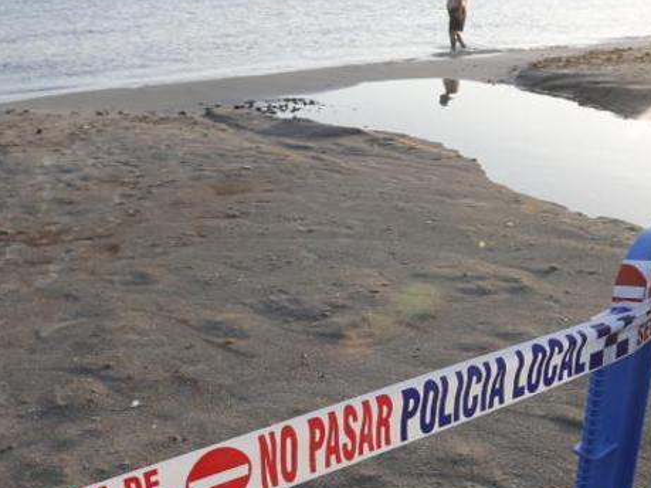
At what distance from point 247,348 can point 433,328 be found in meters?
1.29

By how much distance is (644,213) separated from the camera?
8.30 meters

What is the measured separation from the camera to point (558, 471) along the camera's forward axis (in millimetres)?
3685

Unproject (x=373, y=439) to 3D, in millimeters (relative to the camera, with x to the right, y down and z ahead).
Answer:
(129, 521, 2021)

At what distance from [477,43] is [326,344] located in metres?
26.6

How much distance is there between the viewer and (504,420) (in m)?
4.12

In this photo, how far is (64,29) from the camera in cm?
3560

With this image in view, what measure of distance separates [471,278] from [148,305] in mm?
2517

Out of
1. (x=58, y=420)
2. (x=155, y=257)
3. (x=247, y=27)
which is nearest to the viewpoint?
(x=58, y=420)

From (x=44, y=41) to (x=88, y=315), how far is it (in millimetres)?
27883

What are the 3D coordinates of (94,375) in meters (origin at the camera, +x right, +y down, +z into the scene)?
(-1.43, 0.81, 4.68)

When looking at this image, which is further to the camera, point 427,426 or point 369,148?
point 369,148

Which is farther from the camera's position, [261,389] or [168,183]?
[168,183]

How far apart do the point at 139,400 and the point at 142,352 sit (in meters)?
0.60

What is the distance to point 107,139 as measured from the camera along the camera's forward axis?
11198 mm

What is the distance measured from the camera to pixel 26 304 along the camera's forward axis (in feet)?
19.0

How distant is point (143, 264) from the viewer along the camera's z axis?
6549 mm

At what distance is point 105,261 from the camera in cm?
665

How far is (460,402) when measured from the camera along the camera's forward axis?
6.78 feet

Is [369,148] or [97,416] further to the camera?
[369,148]

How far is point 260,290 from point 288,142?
5.65m

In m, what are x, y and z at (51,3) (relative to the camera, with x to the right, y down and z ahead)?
(-19.31, -16.92, 54.45)

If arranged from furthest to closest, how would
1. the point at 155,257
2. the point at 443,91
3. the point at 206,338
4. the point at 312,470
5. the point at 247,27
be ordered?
the point at 247,27 → the point at 443,91 → the point at 155,257 → the point at 206,338 → the point at 312,470
